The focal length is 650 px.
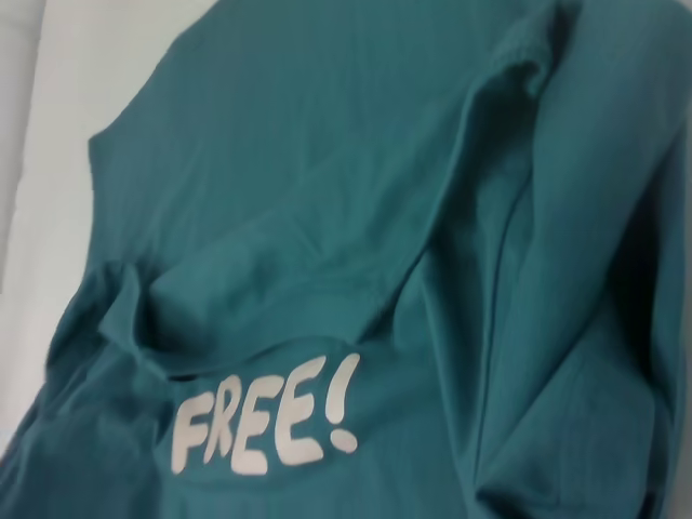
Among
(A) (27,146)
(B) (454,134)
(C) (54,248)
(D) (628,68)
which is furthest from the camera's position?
(A) (27,146)

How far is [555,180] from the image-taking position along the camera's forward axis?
247mm

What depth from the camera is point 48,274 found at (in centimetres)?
68.9

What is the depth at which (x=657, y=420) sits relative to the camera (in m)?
0.214

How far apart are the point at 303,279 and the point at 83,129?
0.454 meters

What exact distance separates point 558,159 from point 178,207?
1.050 ft

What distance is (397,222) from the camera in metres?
0.309

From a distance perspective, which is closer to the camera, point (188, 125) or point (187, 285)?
point (187, 285)

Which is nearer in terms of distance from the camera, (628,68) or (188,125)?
(628,68)

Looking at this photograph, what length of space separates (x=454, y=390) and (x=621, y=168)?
105mm

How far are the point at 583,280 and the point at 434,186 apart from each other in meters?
0.087

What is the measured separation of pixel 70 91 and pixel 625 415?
2.385 feet

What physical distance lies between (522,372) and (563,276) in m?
0.038

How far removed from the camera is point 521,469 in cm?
23.5

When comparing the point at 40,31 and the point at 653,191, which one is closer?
the point at 653,191

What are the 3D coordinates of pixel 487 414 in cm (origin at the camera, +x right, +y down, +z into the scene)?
(5.1, 5.8, 25.1)

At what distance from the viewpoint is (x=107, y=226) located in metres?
0.582

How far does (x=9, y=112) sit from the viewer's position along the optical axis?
899 mm

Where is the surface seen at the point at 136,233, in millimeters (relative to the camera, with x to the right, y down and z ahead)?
(-176, -24, 537)

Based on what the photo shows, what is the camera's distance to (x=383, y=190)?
12.50 inches

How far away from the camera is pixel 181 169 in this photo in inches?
19.85

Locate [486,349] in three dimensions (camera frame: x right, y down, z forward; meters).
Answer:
(0.052, 0.034, 0.256)

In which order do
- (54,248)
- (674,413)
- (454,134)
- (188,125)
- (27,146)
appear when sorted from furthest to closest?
1. (27,146)
2. (54,248)
3. (188,125)
4. (454,134)
5. (674,413)
